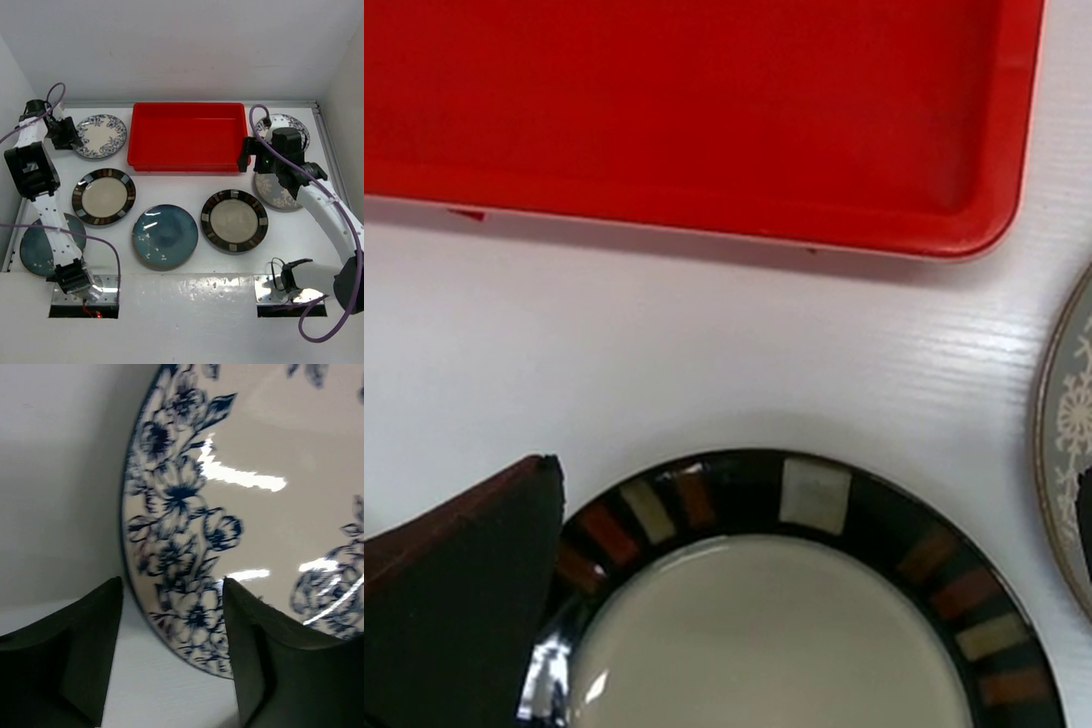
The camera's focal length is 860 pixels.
**Question:** Along the approach axis only, how far from the fingertips to the red bin at pixel x=559, y=12 in centimetres? A rough figure will do.
**Answer:** 27 centimetres

**Question:** Relative to my gripper, is the red bin at pixel x=559, y=12 on the left or the right?
**Answer:** left

